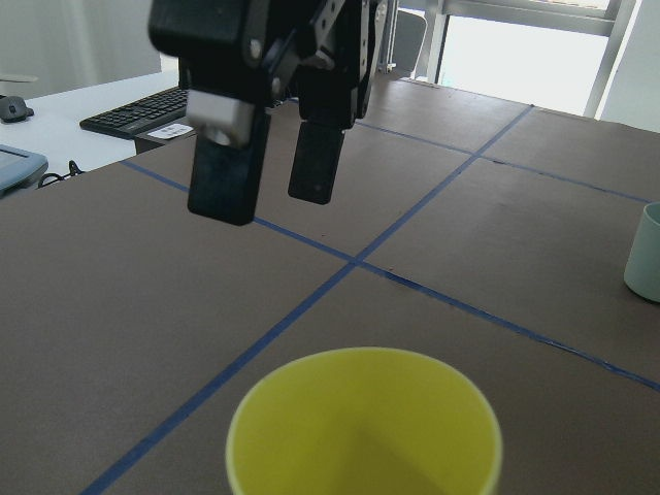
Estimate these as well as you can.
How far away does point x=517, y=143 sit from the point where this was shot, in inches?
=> 34.5 in
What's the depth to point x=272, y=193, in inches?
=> 25.4 in
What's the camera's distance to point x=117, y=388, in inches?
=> 14.3 in
